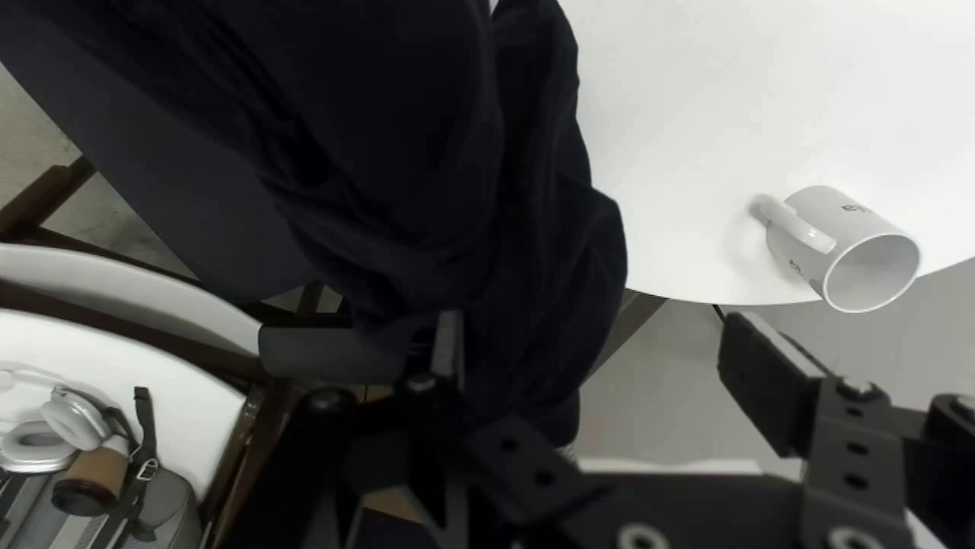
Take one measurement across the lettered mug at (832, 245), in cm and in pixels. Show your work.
Actual size ≈ 7.8 cm
Edges: (808, 282), (861, 204)
Apparent size = √((861 − 808)² + (282 − 204)²) = 94 px
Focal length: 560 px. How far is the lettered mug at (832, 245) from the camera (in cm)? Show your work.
Depth = focal length × actual size / apparent size = 560 × 7.8 / 94 = 46.5 cm
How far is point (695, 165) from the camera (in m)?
0.498
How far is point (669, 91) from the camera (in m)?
0.463
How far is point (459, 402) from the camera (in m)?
0.115
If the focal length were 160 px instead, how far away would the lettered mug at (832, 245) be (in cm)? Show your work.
Depth = focal length × actual size / apparent size = 160 × 7.8 / 94 = 13.3 cm
